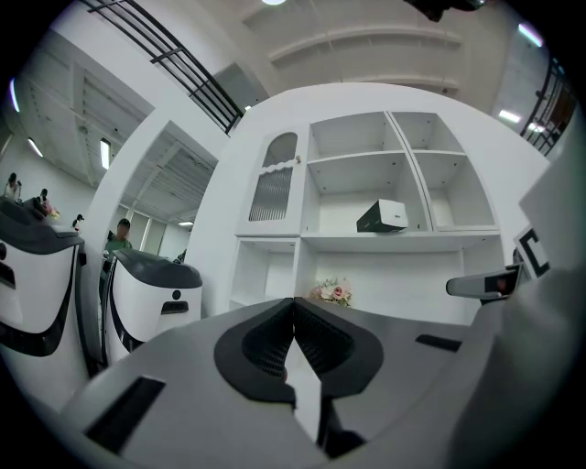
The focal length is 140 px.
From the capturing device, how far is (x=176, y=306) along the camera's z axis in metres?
0.55

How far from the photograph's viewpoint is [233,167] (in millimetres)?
1288

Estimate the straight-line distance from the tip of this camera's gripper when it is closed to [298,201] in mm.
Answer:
404

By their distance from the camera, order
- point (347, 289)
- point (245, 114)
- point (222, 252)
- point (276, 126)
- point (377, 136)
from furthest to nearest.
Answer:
point (245, 114) > point (276, 126) > point (222, 252) > point (377, 136) > point (347, 289)

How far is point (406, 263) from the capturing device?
1.570 feet

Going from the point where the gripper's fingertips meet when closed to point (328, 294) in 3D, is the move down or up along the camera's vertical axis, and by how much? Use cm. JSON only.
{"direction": "down", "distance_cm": 13.0}

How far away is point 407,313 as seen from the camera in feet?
1.36

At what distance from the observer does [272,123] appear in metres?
1.30

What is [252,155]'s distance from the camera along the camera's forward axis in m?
1.20

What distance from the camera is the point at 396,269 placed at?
1.608 ft

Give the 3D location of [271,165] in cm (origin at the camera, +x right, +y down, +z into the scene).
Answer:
(-9.9, -31.8, 61.0)

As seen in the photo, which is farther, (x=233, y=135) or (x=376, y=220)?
(x=233, y=135)

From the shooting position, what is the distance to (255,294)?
24.75 inches

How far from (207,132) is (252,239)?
176.9 centimetres

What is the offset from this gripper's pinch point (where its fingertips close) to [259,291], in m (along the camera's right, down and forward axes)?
(-0.175, 0.247, 0.549)

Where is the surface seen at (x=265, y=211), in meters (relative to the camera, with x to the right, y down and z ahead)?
(-0.109, -0.085, 0.536)

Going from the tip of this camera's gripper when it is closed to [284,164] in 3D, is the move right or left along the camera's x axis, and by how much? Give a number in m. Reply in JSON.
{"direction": "left", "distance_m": 0.044}

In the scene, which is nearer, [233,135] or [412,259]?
[412,259]

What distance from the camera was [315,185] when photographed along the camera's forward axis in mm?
634

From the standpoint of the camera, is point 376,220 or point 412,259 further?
point 412,259

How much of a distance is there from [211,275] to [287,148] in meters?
0.99

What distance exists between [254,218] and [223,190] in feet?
2.95

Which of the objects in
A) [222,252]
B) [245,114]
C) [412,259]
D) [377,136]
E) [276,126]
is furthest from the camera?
[245,114]

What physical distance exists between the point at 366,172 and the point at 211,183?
5.131 ft

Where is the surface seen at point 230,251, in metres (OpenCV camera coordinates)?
(-0.431, 0.131, 0.905)

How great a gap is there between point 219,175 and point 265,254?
1.21m

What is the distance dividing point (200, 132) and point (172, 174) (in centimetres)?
151.4
